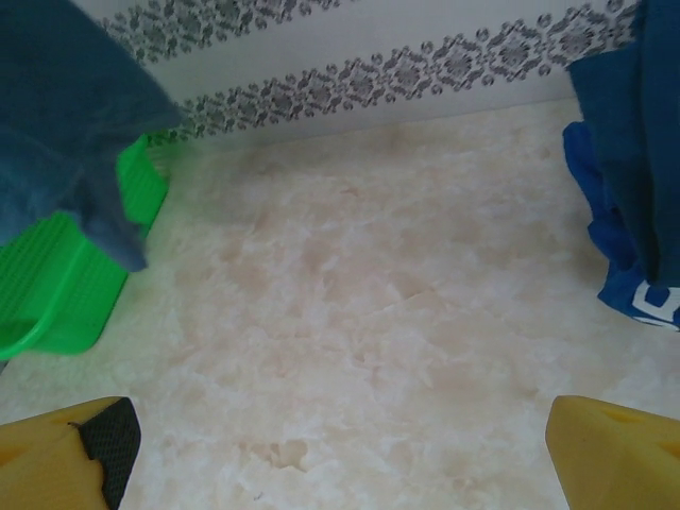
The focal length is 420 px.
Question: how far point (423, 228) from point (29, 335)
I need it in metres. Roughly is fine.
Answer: 0.46 meters.

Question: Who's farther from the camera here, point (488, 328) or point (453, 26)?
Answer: Point (453, 26).

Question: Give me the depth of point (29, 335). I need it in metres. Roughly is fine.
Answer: 0.47 meters.

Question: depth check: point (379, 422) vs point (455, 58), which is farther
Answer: Point (455, 58).

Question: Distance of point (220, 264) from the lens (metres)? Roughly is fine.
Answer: 0.56 meters.

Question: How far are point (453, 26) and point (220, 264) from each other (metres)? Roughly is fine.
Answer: 0.39 meters.

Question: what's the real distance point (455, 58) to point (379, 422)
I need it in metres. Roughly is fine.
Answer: 0.40 meters.

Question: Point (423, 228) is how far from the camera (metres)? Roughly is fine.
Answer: 0.46 meters.

